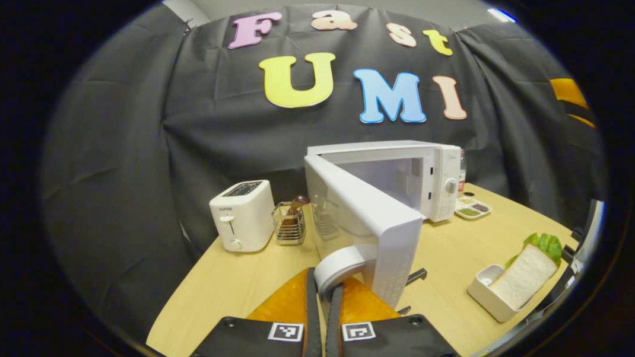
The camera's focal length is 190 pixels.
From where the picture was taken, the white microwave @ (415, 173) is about 52.9 cm away.
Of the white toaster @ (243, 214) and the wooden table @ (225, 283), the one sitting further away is the white toaster.
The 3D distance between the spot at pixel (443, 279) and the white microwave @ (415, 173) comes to 36.0 cm.
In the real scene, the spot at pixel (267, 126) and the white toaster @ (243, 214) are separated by 46.8 cm, point to point.
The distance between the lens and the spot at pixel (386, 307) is 7.8 cm.
